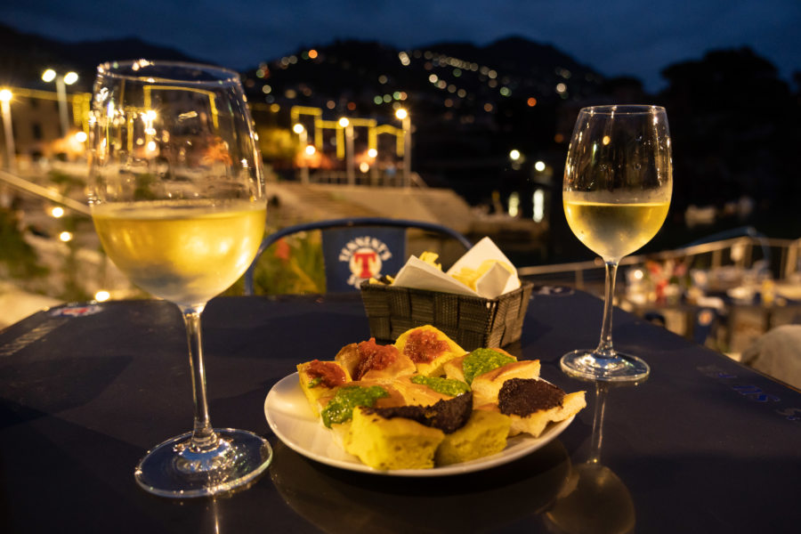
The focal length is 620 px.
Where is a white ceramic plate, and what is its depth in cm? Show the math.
Location: (328, 453)
Endpoints: (267, 421), (558, 434)
Apparent size = sqrt((558 - 267)^2 + (434 - 421)^2) = 291 px
True size ≈ 17.7 cm
Depth = focal length * true size / apparent size = 620 * 17.7 / 291 = 37.7 cm
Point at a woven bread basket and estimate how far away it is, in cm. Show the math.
Location: (447, 313)
Endpoints: (365, 308), (521, 319)
Apparent size = sqrt((521 - 365)^2 + (319 - 308)^2) = 156 px
True size ≈ 14.3 cm
Depth = focal length * true size / apparent size = 620 * 14.3 / 156 = 56.8 cm
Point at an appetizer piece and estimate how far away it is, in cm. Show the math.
Location: (405, 432)
Endpoints: (345, 449), (470, 414)
Apparent size = sqrt((470 - 345)^2 + (449 - 414)^2) = 130 px
True size ≈ 7.0 cm
Depth = focal length * true size / apparent size = 620 * 7.0 / 130 = 33.4 cm
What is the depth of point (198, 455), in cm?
37.7
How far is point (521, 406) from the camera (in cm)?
37.1
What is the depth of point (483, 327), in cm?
54.2
